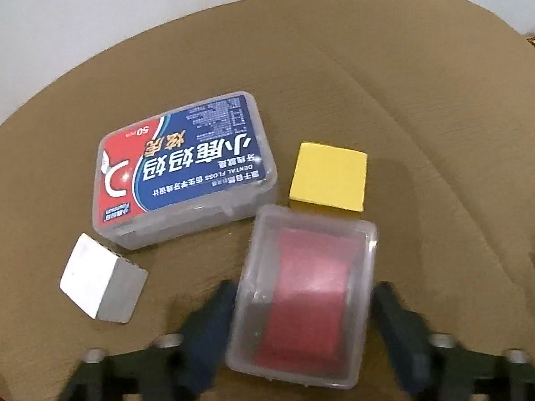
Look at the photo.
If a sideways scanning beam hits the white cube at x=100, y=281 after the yellow cube at x=329, y=176, is it travelling toward the left or right?
left
If your gaze crosses the photo side to side and lands on the yellow cube at x=329, y=176 earlier than the white cube at x=100, y=281, which edge is it heading toward, left or right?
left
